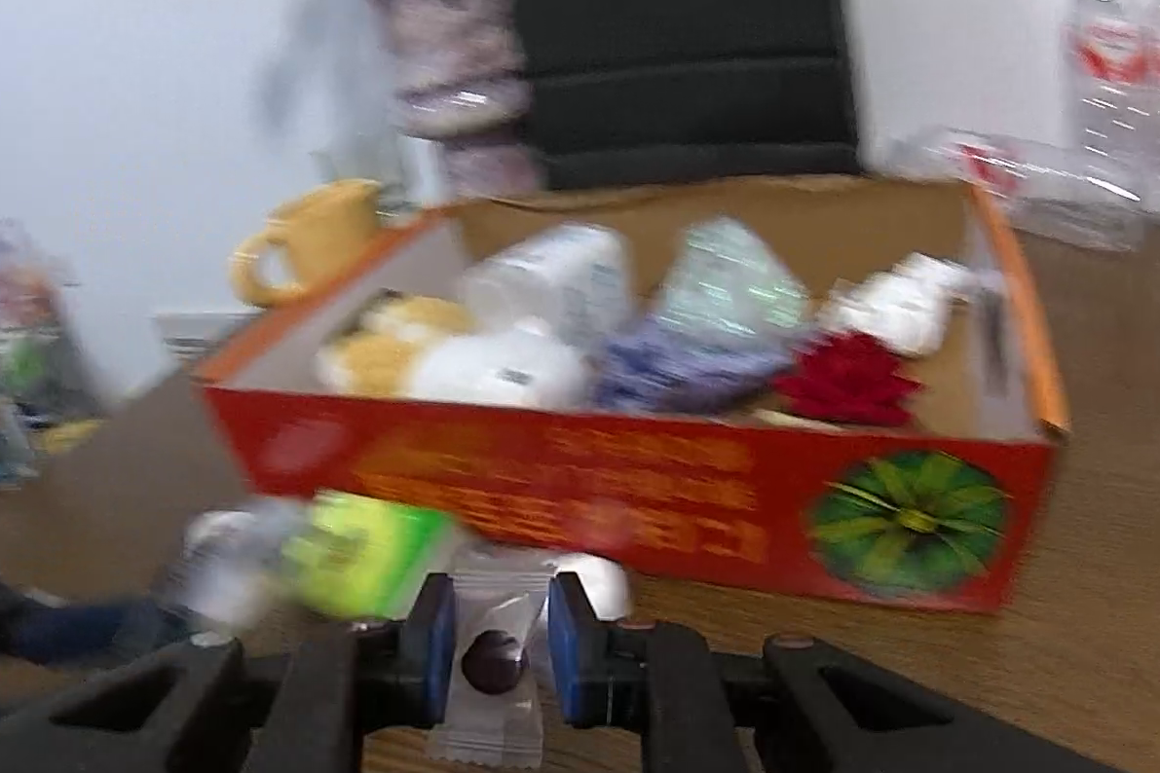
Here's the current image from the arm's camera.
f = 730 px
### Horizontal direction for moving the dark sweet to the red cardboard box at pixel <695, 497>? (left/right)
right

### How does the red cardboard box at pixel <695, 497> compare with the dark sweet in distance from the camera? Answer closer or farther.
farther

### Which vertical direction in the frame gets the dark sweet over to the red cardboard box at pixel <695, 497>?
up

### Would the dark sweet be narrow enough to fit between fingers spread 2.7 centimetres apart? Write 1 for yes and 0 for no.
1

